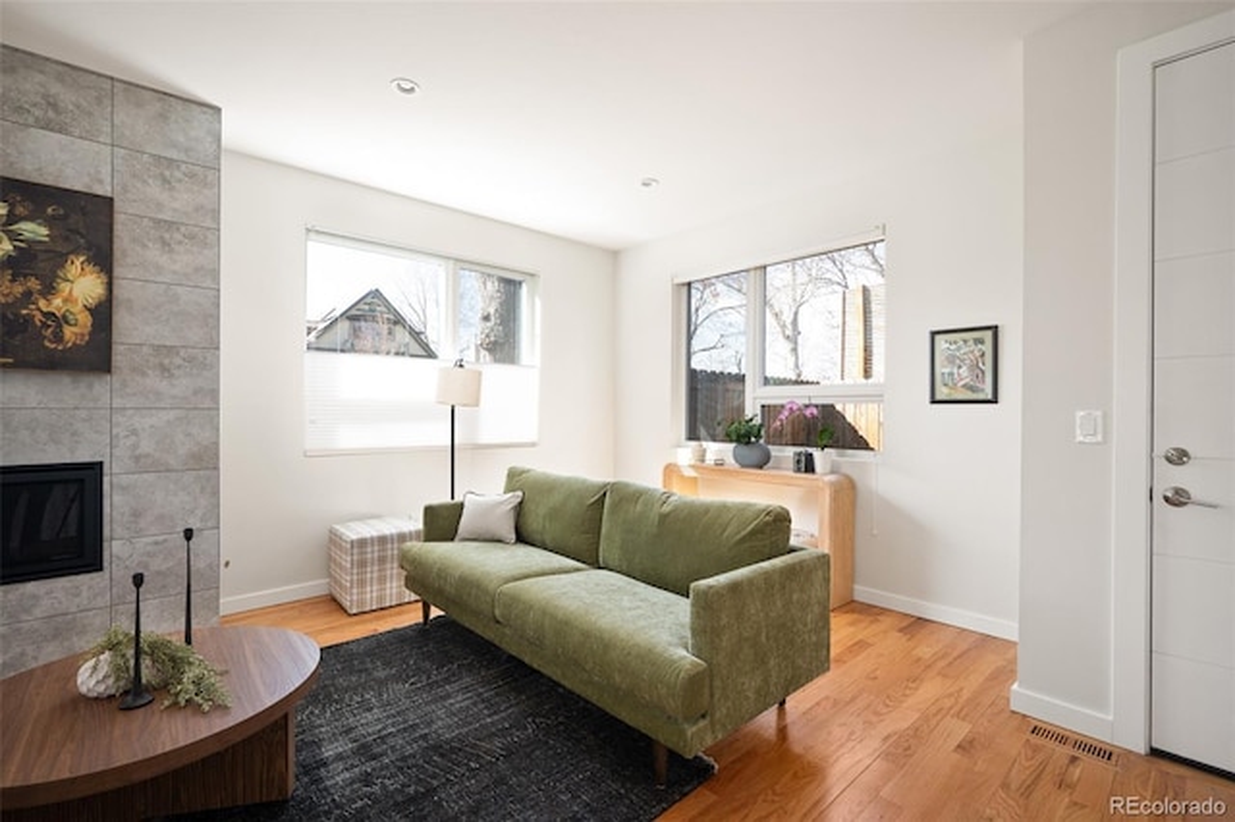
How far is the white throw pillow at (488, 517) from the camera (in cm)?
332.4
